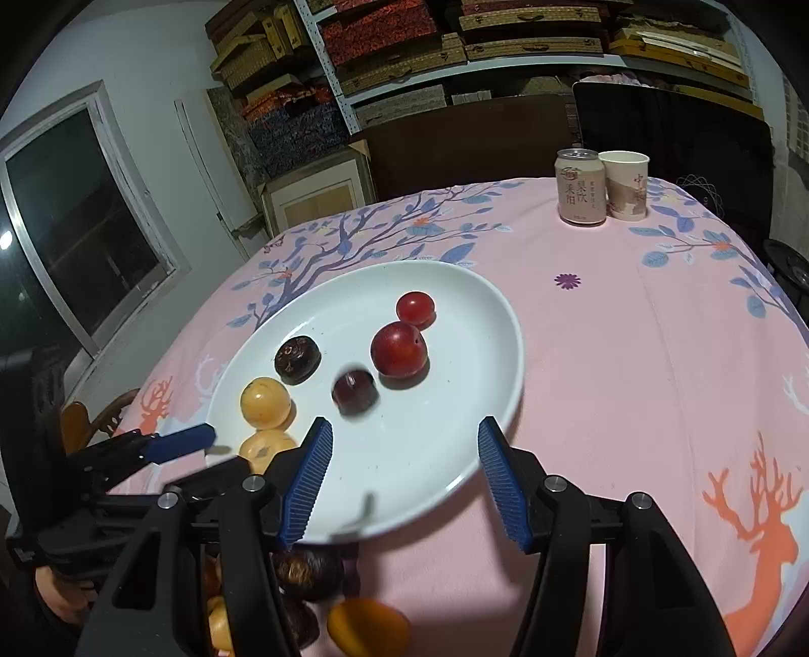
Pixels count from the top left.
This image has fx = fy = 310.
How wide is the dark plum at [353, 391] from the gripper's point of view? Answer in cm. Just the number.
3.2

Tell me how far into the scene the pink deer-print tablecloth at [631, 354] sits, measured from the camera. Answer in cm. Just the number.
18.3

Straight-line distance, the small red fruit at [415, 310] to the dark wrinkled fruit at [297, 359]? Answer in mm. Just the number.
107

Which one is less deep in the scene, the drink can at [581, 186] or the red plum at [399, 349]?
red plum

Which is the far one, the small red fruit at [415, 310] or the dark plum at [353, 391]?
small red fruit

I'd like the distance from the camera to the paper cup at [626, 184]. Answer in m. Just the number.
0.271

